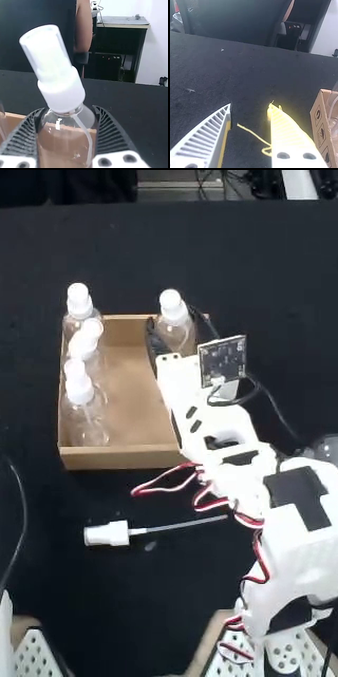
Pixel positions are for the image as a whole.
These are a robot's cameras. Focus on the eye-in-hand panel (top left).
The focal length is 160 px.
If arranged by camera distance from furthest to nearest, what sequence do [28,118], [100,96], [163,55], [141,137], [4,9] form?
[163,55] → [4,9] → [100,96] → [141,137] → [28,118]

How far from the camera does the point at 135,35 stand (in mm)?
1366

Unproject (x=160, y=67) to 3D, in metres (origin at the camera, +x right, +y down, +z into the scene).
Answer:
(0.635, -0.139, 1.361)

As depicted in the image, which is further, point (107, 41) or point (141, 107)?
point (107, 41)

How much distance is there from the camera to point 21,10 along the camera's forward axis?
1.638ft

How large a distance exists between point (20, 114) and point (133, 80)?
135.0cm

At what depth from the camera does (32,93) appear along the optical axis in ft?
0.967

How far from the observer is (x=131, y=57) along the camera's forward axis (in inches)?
57.48

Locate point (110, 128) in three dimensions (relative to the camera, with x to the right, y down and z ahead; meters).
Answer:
(0.017, 0.028, 0.100)

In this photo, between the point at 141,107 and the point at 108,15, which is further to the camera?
the point at 108,15

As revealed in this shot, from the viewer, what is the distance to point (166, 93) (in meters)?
0.297

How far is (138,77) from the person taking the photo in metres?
1.479

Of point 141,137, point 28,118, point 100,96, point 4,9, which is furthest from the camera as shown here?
point 4,9

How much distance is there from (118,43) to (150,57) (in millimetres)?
296

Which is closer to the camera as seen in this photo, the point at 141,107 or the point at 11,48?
the point at 141,107

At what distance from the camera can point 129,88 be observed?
1.023 ft

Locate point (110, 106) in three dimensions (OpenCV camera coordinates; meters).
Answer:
(0.044, 0.037, 0.267)

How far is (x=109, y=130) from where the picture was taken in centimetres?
9.8

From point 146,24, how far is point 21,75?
1206 millimetres

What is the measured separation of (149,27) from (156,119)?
1220mm

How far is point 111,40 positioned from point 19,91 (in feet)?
4.078

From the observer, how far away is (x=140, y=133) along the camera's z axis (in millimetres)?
220

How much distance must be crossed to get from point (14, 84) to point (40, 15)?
288mm
